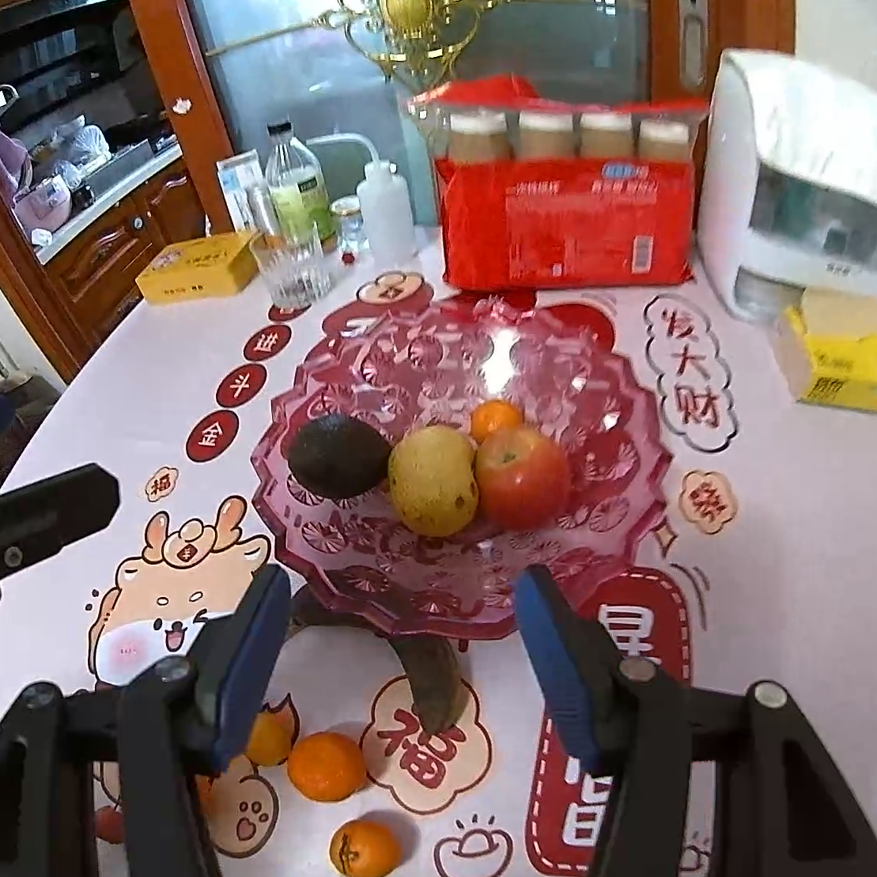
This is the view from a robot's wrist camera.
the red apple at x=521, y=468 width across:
5.9 cm.
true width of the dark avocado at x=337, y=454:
6.5 cm.
